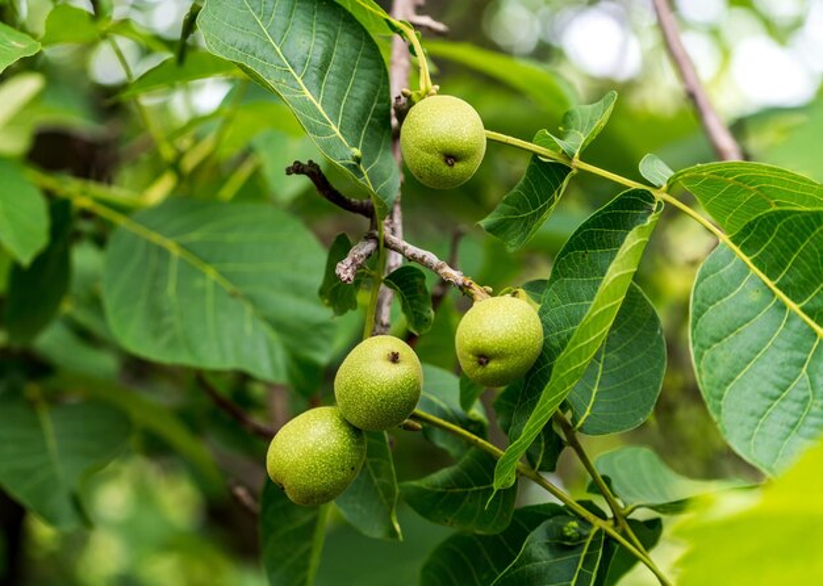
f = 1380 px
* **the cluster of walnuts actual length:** 0.171 metres
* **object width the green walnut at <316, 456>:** 0.039 metres
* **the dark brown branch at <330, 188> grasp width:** 0.006 metres
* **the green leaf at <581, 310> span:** 0.136 metres
